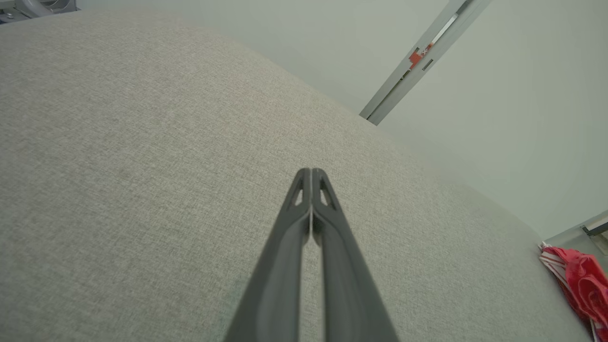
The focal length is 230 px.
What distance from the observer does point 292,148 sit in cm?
25.9

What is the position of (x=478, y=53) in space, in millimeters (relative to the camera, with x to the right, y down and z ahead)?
(467, -314, 589)

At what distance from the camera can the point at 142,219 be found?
151 millimetres

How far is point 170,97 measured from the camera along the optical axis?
0.224 m

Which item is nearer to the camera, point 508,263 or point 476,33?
point 508,263

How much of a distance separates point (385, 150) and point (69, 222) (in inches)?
14.67

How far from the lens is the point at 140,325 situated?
0.124m

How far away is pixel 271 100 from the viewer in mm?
303

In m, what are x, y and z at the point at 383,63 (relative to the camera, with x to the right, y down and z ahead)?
(0.227, -0.307, 0.644)

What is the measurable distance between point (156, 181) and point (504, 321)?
0.386 m

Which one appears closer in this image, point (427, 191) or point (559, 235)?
point (427, 191)

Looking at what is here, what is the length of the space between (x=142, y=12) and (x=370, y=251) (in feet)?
1.438

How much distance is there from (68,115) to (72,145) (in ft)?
0.101

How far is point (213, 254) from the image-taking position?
0.159 metres

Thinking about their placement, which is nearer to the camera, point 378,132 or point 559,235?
point 378,132

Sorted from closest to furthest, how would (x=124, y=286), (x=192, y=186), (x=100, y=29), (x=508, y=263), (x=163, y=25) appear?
(x=124, y=286) → (x=192, y=186) → (x=100, y=29) → (x=163, y=25) → (x=508, y=263)

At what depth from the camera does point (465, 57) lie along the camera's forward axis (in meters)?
0.601

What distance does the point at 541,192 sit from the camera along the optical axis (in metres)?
0.822

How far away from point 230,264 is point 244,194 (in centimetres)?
5.7

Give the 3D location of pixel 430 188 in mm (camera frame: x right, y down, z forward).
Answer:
(202, 27, 368)

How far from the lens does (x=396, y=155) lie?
388mm

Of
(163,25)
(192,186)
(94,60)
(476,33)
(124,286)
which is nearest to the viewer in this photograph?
(124,286)

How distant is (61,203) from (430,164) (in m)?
0.506
